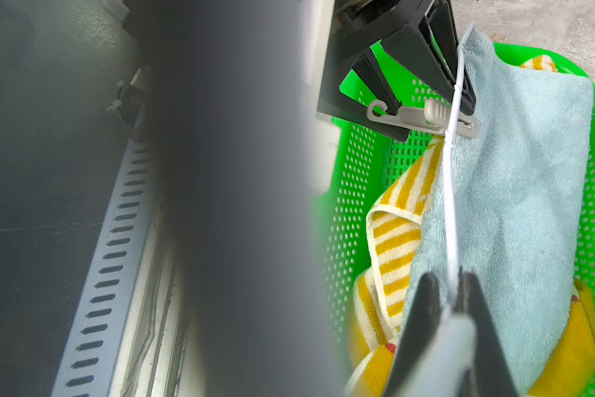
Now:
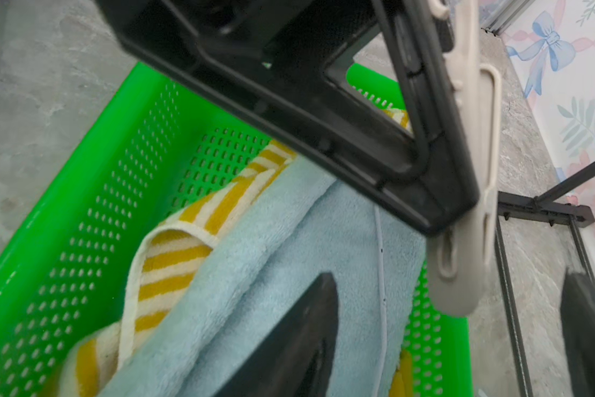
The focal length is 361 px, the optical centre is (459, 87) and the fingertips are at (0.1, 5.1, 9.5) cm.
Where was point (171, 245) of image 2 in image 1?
[382, 219]
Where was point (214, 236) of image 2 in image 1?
[404, 210]
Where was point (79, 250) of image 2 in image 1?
[340, 223]
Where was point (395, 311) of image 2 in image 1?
[562, 250]
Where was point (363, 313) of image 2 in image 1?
[534, 253]
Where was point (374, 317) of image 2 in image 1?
[545, 256]
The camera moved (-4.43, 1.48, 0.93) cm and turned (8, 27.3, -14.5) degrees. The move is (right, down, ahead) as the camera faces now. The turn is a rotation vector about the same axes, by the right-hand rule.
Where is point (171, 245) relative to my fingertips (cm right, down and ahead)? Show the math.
Same point in image 1: (382, 219)
Lens distortion: small, but non-square pixels can throw off triangulation
Estimated depth ≈ 23.3 cm
Right of the camera ≈ -18.6 cm
Down from the camera ≈ 9.5 cm
From the fingertips = (right, down, depth) - fingertips = (-18.6, 9.5, 23.3) - (0.1, 5.1, 9.5) = (-18.7, 4.4, 13.8) cm
Between the fingers? no
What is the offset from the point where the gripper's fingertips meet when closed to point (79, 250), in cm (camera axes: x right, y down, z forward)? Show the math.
Same point in image 1: (340, 223)
Lens distortion: small, but non-square pixels can throw off triangulation
Estimated depth ≈ 19.4 cm
Right of the camera ≈ -20.5 cm
Down from the camera ≈ 8.2 cm
From the fingertips = (right, down, depth) - fingertips = (-20.5, 8.2, 19.4) - (0.1, 5.1, 9.5) = (-20.6, 3.1, 9.9) cm
Between the fingers? no
